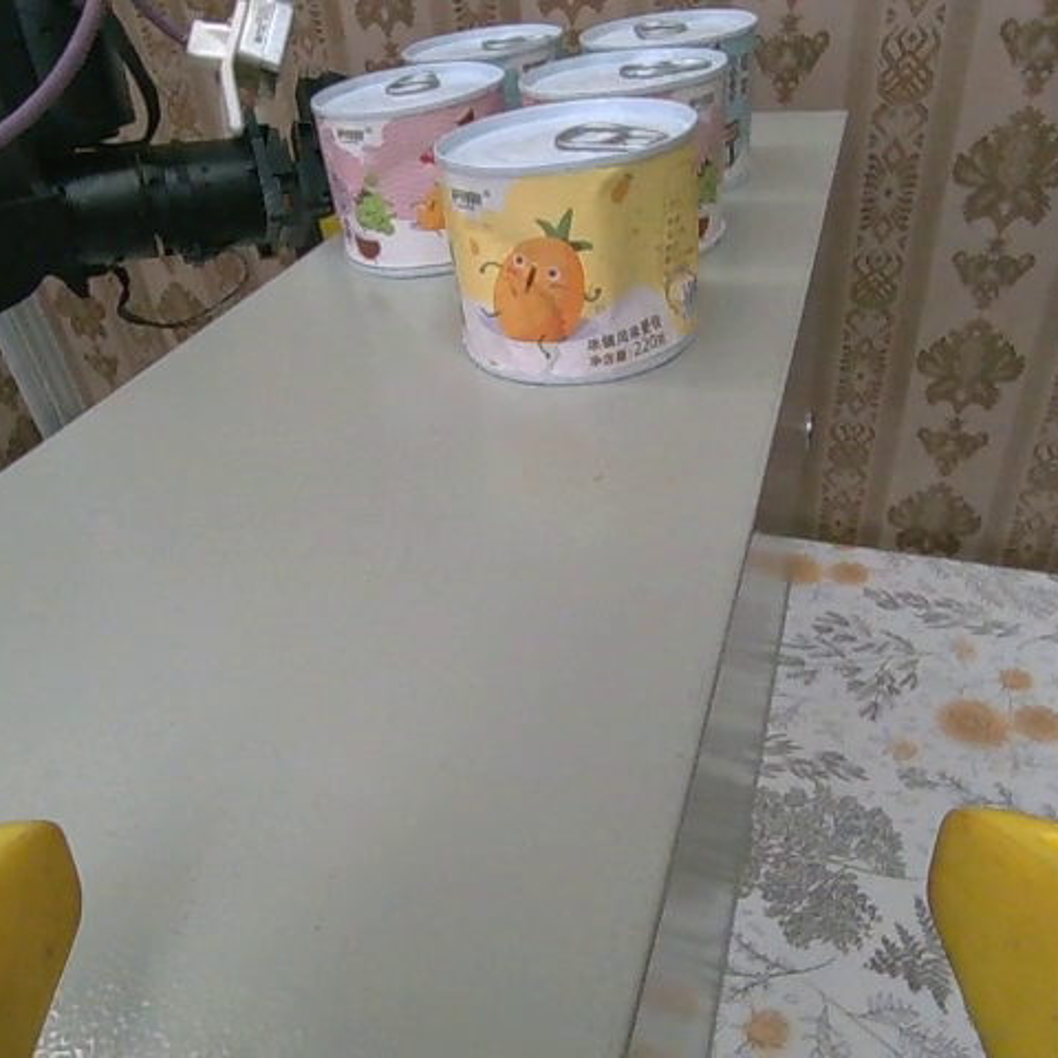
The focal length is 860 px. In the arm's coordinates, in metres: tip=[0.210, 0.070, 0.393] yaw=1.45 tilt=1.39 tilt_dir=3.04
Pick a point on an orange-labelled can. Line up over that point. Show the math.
Orange-labelled can: at (571, 232)
Where the gripper would land: (532, 1004)
Offset right in the picture ≈ 0.023 m
Offset up in the picture ≈ 0.172 m
Picture right, in the arm's axes = (cos(yaw), sin(yaw)) = (cos(1.45), sin(1.45)) = (0.121, 0.993)
Picture up, in the arm's axes = (-sin(yaw), cos(yaw)) = (-0.993, 0.121)
Move = offset right · picture right + offset up · picture up = 0.023 · (0.121, 0.993) + 0.172 · (-0.993, 0.121) = (-0.168, 0.044) m
Goal = tip + move = (0.210, 0.070) + (-0.168, 0.044) = (0.042, 0.114) m
Distance to move = √((-0.168)² + 0.044²) = 0.174 m
Lined up before moving (within 0.02 m)? 0.174 ≥ 0.02, so no
